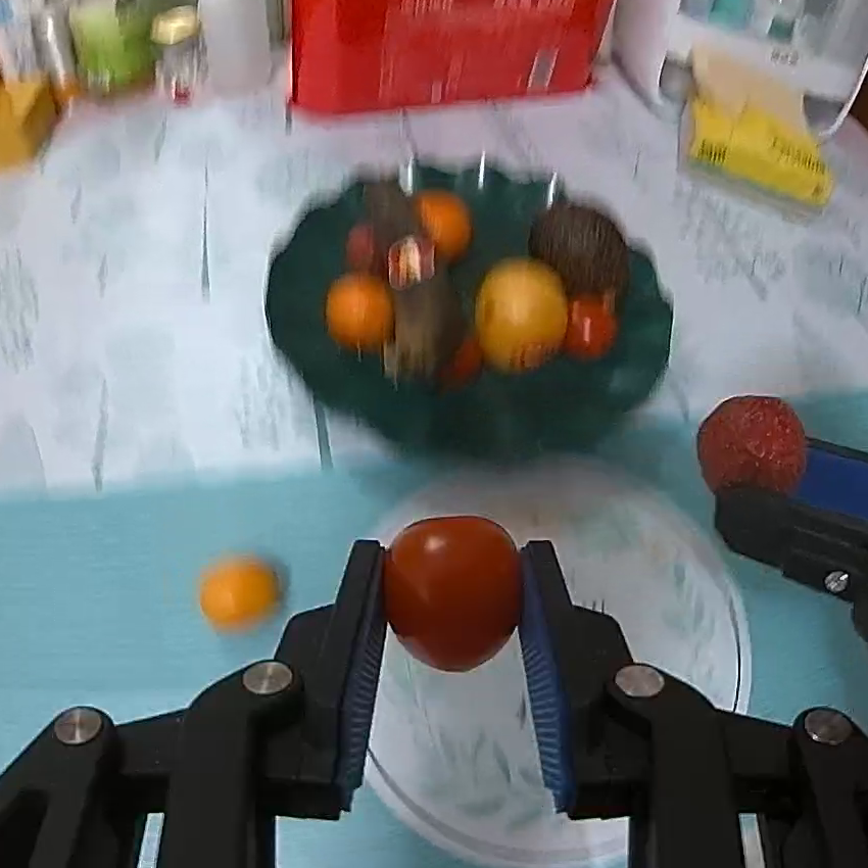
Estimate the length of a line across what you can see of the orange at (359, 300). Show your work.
Physical size ≈ 4.2 cm
Edge pixels: (359, 274), (359, 350)
Apparent size = 350 - 274 = 76 px
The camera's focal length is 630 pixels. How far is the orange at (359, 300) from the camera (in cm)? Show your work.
Distance = focal length · physical size / apparent size = 630 · 4.2 / 76 = 34.8 cm
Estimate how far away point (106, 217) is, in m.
0.413
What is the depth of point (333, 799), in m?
0.062
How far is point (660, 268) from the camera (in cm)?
42.1
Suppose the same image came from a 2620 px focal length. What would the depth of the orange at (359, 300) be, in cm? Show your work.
Distance = focal length · physical size / apparent size = 2620 · 4.2 / 76 = 144.8 cm
